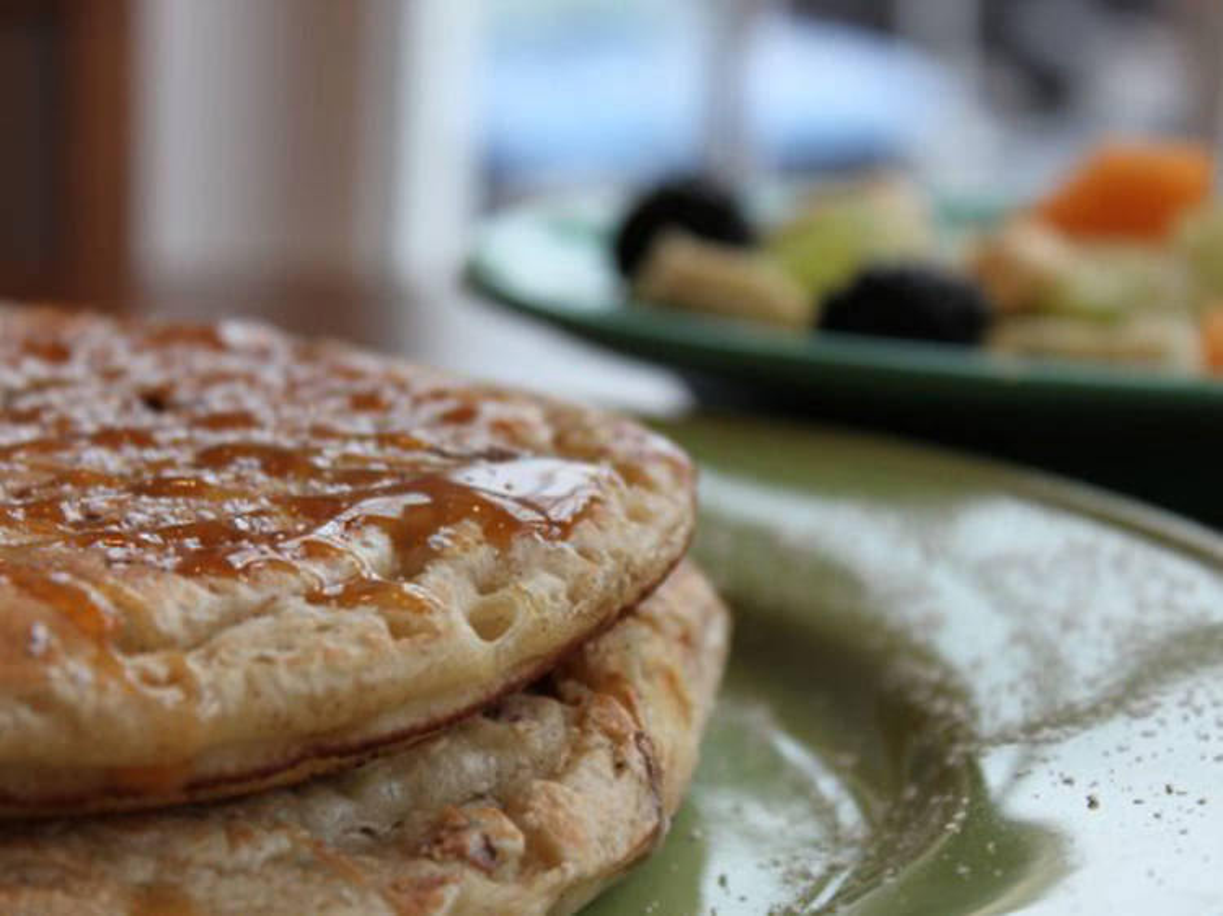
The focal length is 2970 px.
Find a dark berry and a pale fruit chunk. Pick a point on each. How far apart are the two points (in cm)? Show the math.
Dark berry: at (909, 307), depth ≈ 42.3 cm
Pale fruit chunk: at (721, 282), depth ≈ 43.6 cm
Difference in the image plane ≈ 2.7 cm
Depth difference = 43.6 - 42.3 = 1.3 cm
Distance = sqrt(difference in the image plane^2 + depth difference^2) = sqrt(2.7^2 + 1.3^2) = 3.0 cm
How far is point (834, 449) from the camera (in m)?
0.37
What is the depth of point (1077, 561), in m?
0.33
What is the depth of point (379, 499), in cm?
27.7
